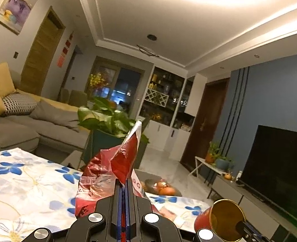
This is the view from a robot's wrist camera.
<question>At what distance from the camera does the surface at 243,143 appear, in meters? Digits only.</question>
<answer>2.412</answer>
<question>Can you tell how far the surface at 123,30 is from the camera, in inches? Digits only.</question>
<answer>141.5</answer>
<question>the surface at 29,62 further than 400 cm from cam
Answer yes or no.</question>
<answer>no</answer>
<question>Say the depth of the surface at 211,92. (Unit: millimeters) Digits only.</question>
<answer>4023</answer>
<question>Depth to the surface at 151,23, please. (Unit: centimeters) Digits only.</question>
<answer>299.9</answer>
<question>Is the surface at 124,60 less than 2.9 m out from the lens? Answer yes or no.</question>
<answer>no</answer>
